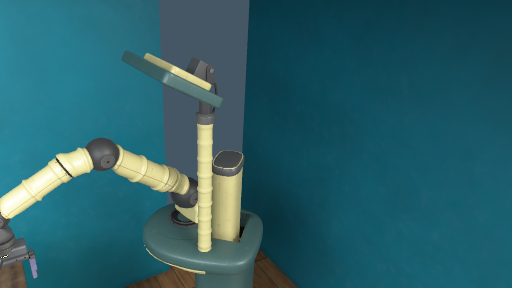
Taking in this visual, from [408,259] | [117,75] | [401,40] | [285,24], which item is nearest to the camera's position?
[401,40]

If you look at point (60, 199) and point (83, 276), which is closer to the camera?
point (60, 199)

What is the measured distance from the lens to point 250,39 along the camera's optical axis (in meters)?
2.54

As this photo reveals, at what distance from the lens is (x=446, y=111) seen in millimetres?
1529

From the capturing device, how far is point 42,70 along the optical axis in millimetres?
1819

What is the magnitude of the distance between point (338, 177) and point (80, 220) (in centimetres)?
141.8

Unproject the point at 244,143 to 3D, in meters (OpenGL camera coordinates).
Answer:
(-0.082, 0.004, -2.855)

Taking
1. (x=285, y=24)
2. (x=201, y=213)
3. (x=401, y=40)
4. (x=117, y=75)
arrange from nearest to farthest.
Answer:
(x=201, y=213) → (x=401, y=40) → (x=117, y=75) → (x=285, y=24)

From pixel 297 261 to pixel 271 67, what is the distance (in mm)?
1234

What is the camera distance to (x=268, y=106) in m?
2.52

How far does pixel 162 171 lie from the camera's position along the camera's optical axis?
1339 millimetres

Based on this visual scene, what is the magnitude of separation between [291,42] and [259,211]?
4.055 ft

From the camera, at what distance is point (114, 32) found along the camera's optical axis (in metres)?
1.93

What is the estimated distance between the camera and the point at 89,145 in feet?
3.80

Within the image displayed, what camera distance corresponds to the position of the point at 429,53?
5.058 ft

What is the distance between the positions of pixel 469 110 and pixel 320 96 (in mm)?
789

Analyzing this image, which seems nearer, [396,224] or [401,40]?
[401,40]

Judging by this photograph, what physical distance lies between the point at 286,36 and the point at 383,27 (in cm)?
66.6

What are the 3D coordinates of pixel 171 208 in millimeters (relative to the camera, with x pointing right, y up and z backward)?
(-332, -253, -1580)

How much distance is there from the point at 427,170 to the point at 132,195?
1.58m

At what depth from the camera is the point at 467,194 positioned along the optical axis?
1.52 metres

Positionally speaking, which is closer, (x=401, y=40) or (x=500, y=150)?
(x=500, y=150)

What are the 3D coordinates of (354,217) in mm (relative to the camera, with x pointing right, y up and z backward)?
(504, -376, -2061)
